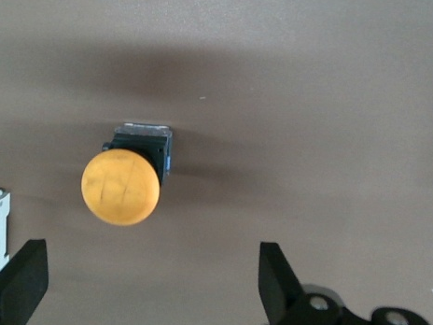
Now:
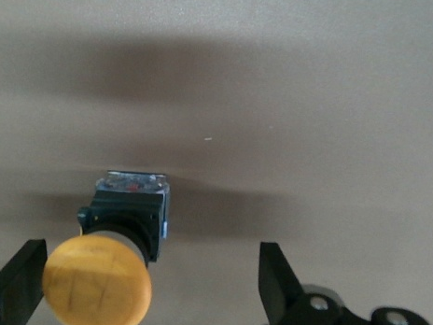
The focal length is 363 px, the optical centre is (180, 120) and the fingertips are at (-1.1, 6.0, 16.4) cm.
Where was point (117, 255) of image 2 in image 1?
[136, 161]
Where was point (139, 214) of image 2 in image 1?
[149, 147]
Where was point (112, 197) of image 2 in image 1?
[128, 137]
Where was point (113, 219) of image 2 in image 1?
[130, 148]
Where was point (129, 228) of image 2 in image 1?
[142, 152]
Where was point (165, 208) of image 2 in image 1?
[168, 147]
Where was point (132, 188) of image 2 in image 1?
[142, 132]
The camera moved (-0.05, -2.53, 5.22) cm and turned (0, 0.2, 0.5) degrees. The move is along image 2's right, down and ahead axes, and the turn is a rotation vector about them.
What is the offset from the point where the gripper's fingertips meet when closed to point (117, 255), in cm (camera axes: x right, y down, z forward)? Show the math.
Match in image 1: (136, 161)
Lens distortion: small
Without the rotation = (136, 161) rotated by (0, -0.2, -0.5) degrees = (135, 161)
Disparity in y = 161 − 255 = -94 px
Pixels from centre = 161 − 120 = 41 px
Depth = (focal length × move down − pixels from centre × move ahead) / disparity = (363 × (-2.53) − 41 × 5.22) / (-94) = (-918.39 − 214.02) / (-94) = -1132.41 / (-94) = 12.0 cm
Right of the camera = (x − centre x) × depth / focal length = (117 − 180) × 12.0 / 363 = -2.1 cm
Down from the camera = (y − centre y) × depth / focal length = (255 − 120) × 12.0 / 363 = 4.5 cm
Offset = (right, down, depth) − fingertips = (-2.1, 4.5, 12.0) − (-1.1, 6.0, 16.4) = (-1.0, -1.5, -4.4) cm
If I closed now, would that point be between the fingertips? no
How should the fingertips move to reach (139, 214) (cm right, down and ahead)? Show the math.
Match in image 1: (149, 147)
Lens distortion: small
Without the rotation = (149, 147) rotated by (0, -0.2, -0.5) degrees = (148, 147)
Disparity in y = 147 − 214 = -67 px
Pixels from centre = 147 − 120 = 27 px
Depth = (focal length × move down − pixels from centre × move ahead) / disparity = (363 × (-2.53) − 27 × 5.22) / (-67) = (-918.39 − 140.94) / (-67) = -1059.33 / (-67) = 15.8 cm
Right of the camera = (x − centre x) × depth / focal length = (139 − 180) × 15.8 / 363 = -1.8 cm
Down from the camera = (y − centre y) × depth / focal length = (214 − 120) × 15.8 / 363 = 4.1 cm
Offset = (right, down, depth) − fingertips = (-1.8, 4.1, 15.8) − (-1.1, 6.0, 16.4) = (-0.7, -1.9, -0.6) cm
If I closed now, would that point be between the fingertips? no
